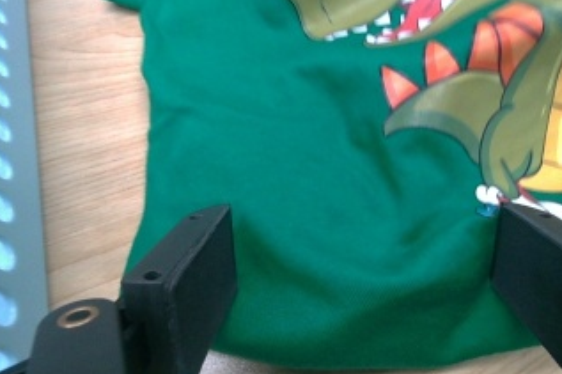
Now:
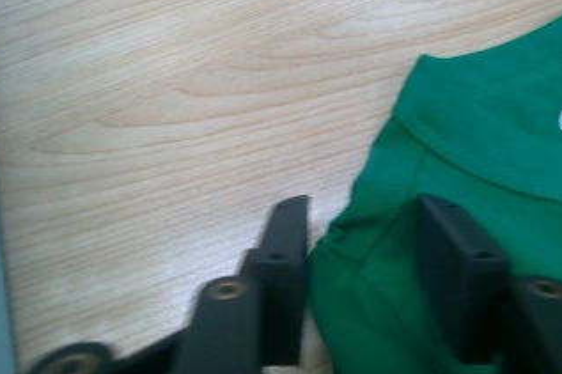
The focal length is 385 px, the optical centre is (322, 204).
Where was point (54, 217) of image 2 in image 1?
[76, 98]
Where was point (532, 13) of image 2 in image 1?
out of view
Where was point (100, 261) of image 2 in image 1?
[111, 125]
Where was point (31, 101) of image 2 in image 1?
[62, 28]
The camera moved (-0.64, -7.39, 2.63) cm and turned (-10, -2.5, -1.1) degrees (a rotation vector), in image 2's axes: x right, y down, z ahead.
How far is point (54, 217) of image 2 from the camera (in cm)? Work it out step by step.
In image 1: (76, 98)
Lens distortion: small
Without the rotation = (76, 98) rotated by (10, 2.5, 1.1) degrees = (86, 20)
Disparity in y = 20 - 217 = -197 px
Pixels from centre = 20 - 204 = -184 px
Depth = (focal length * move down - pixels from centre * move ahead) / disparity = (385 * (-7.39) - (-184) * 2.63) / (-197) = (-2845.15 - (-483.92)) / (-197) = -2361.23 / (-197) = 12.0 cm
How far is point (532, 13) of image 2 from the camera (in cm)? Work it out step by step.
In image 1: out of view, so can't triangulate
Depth by eye ~ 13.2 cm
